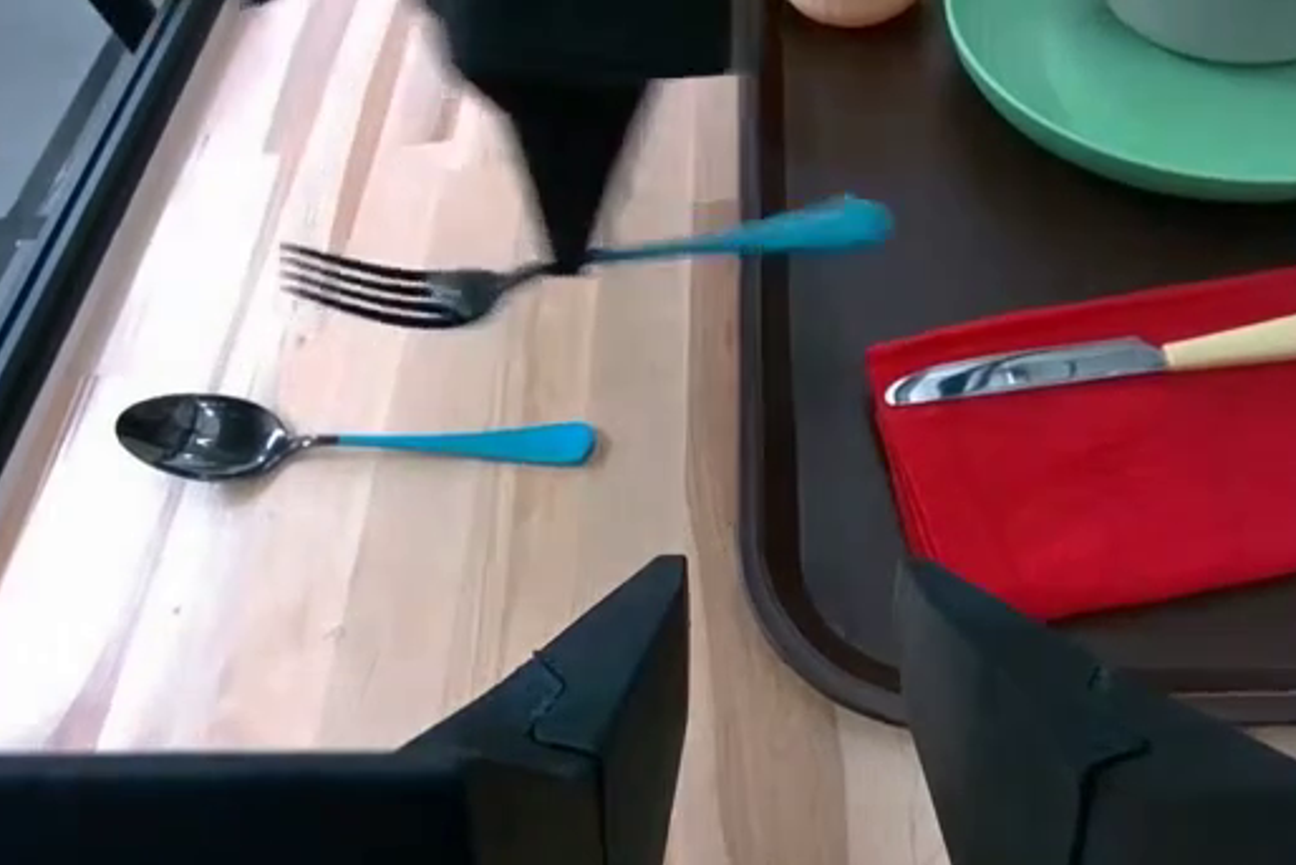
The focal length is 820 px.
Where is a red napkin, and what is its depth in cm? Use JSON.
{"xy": [1118, 493], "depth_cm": 28.8}
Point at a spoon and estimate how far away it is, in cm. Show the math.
Location: (205, 437)
Endpoints: (119, 437), (593, 437)
Size in the image = 593 - 119 = 474 px
Real size ~ 19.6 cm
Distance = focal length * real size / size in the image = 820 * 19.6 / 474 = 33.9 cm
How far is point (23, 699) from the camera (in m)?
0.310
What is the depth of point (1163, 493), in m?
0.286
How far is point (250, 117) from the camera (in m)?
0.467
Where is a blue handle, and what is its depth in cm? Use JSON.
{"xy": [558, 442], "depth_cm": 33.4}
